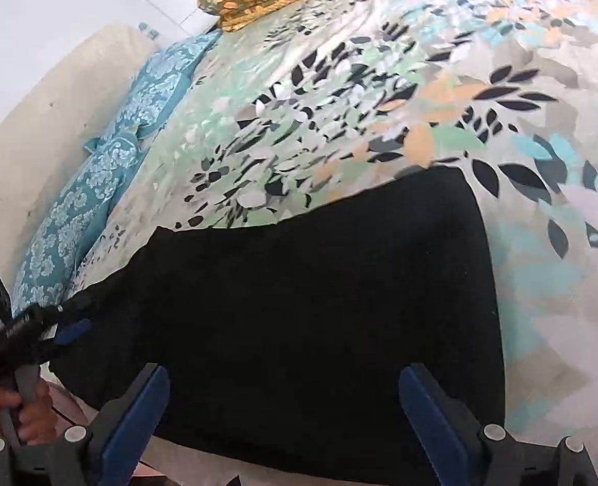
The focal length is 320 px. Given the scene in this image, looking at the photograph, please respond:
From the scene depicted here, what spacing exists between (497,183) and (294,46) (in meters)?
0.543

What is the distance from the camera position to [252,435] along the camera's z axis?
0.172 m

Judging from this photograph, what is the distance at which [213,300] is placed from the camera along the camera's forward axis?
0.849 ft

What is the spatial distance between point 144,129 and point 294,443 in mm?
1033

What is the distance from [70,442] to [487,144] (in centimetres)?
27.6

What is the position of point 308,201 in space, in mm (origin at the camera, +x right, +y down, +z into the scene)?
(9, -37, 281)

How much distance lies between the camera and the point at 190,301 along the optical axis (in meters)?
0.276

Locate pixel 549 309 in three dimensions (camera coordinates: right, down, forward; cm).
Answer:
(12.6, 2.8, 11.9)

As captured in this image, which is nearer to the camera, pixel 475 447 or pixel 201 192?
pixel 475 447

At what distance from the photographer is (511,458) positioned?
5.1 centimetres

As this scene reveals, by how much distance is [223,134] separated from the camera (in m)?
0.525

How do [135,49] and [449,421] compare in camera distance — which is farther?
[135,49]

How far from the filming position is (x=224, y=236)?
308 mm

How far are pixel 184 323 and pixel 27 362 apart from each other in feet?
0.686

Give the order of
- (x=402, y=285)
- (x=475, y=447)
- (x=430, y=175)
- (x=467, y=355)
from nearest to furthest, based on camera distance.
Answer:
(x=475, y=447)
(x=467, y=355)
(x=402, y=285)
(x=430, y=175)

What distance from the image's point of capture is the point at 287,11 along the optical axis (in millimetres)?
863

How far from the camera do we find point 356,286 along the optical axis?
189 millimetres

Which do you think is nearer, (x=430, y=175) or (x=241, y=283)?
(x=430, y=175)

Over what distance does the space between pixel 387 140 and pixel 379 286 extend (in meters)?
0.148

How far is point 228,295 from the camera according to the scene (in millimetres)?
251

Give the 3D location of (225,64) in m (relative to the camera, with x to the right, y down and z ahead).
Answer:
(-0.218, -0.563, 0.856)

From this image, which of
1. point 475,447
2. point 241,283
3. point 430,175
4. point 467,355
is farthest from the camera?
point 241,283

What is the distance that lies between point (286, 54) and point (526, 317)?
615 mm
